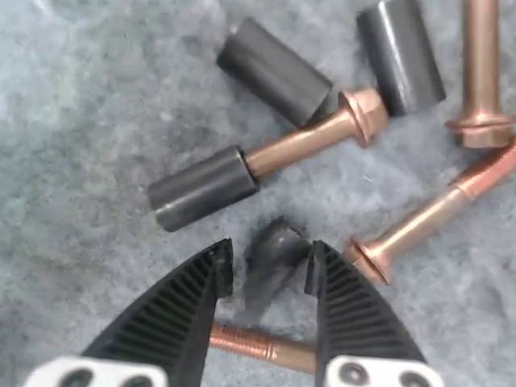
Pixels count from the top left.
To fit around the loose sleeve at (275, 72), the fingers should spread 18 millimeters.
In the real world, the longest dimension of the loose sleeve at (275, 72) is about 37 millimeters.
The camera sees the loose sleeve at (275, 72) at a depth of 116 millimeters.
The depth at the sleeved bolt at (242, 173) is 125 millimeters.
